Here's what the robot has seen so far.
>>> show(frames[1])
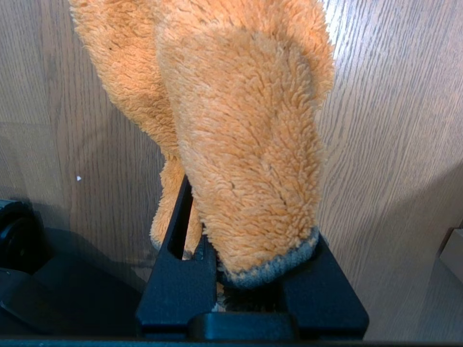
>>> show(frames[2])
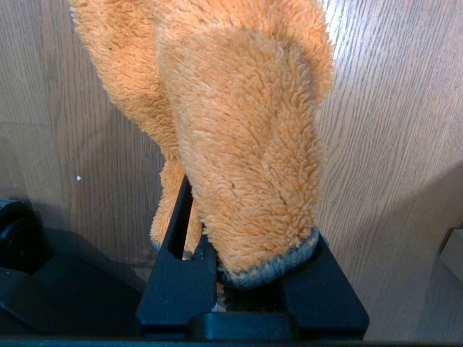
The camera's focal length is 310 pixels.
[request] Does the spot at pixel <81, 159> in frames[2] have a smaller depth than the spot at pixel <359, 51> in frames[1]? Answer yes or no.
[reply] No.
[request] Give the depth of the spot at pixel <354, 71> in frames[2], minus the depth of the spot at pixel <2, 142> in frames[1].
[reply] -5.7 cm.
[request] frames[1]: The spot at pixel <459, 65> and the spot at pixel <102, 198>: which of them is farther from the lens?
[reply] The spot at pixel <102, 198>.
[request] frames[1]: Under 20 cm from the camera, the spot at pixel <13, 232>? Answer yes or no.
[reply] No.
